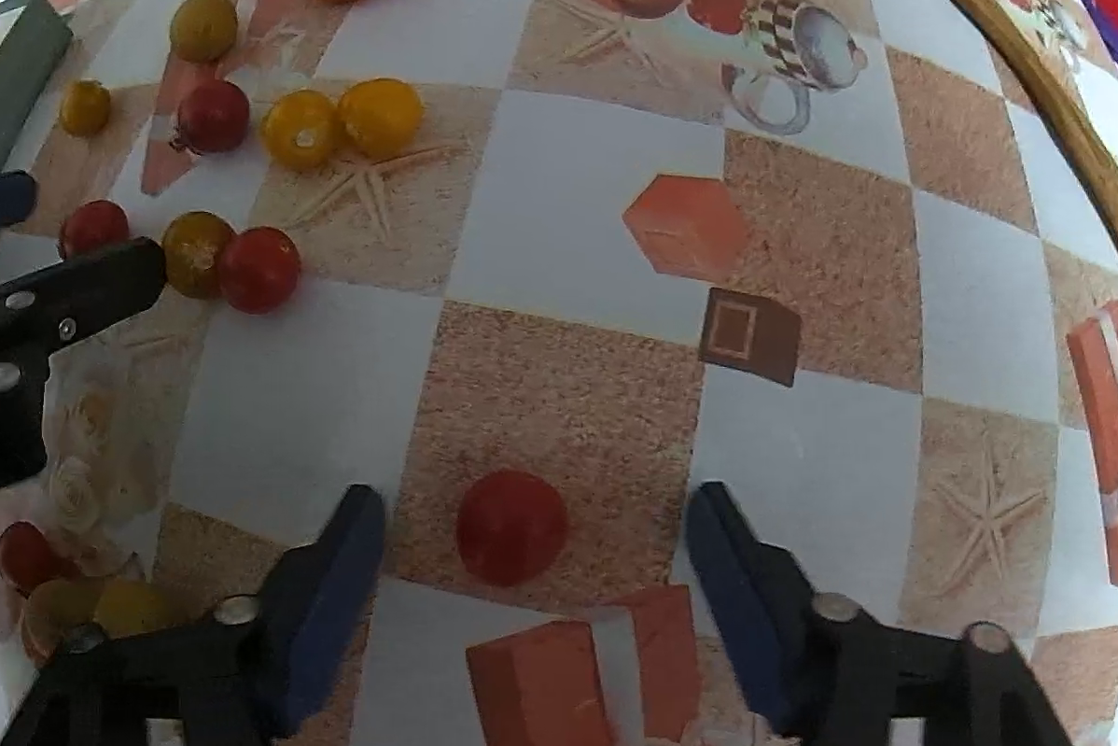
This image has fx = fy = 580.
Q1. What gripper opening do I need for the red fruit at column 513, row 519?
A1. About 0.9 inches, judging by the image.

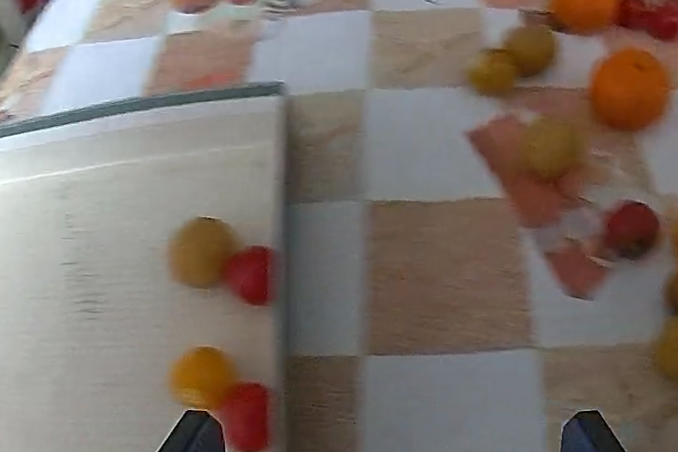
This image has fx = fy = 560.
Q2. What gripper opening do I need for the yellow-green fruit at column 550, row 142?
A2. About 1.0 inches, judging by the image.

